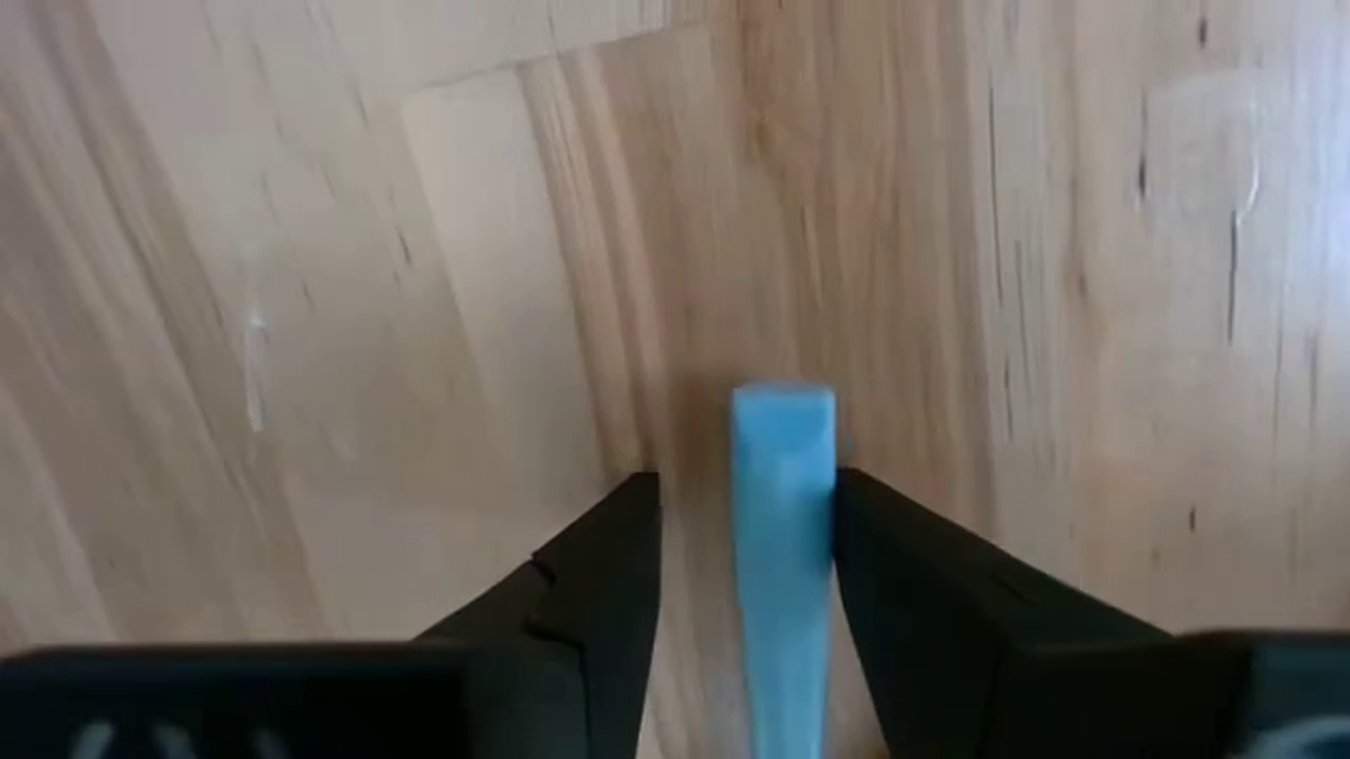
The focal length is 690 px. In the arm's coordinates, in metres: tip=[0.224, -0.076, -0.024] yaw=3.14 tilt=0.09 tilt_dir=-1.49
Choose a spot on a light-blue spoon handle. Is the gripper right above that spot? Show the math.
Light-blue spoon handle: pixel (785, 456)
Where the gripper would land: (754, 497)
Error right in the image ≈ 0.002 m
Error up in the image ≈ 0.014 m
Image right, in the arm's axes = (cos(yaw), sin(yaw)) = (cos(3.14), sin(3.14)) = (-1.000, 0.002)
Image up, in the arm's axes = (-sin(yaw), cos(yaw)) = (-0.002, -1.000)
Move = error right × image right + error up × image up = 0.002 × (-1.000, 0.002) + 0.014 × (-0.002, -1.000) = (-0.002, -0.014) m
Goal = tip + move = (0.224, -0.076) + (-0.002, -0.014) = (0.222, -0.090) m
Distance to move = √((-0.002)² + (-0.014)²) = 0.014 m
Lined up (within 0.02 m)? 0.014 < 0.02, so yes
